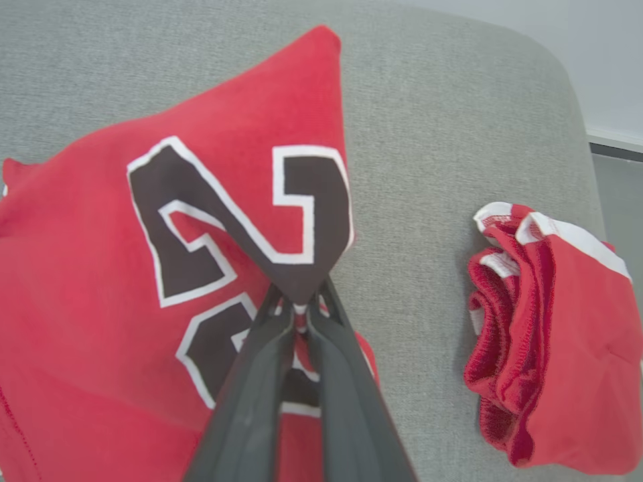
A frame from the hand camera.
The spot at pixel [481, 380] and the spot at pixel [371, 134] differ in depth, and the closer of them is the spot at pixel [481, 380].
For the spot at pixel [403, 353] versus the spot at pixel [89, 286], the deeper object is the spot at pixel [403, 353].
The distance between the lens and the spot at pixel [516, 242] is 216 mm.
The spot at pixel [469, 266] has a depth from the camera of 219 mm.
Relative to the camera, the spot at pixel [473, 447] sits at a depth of 212 mm.
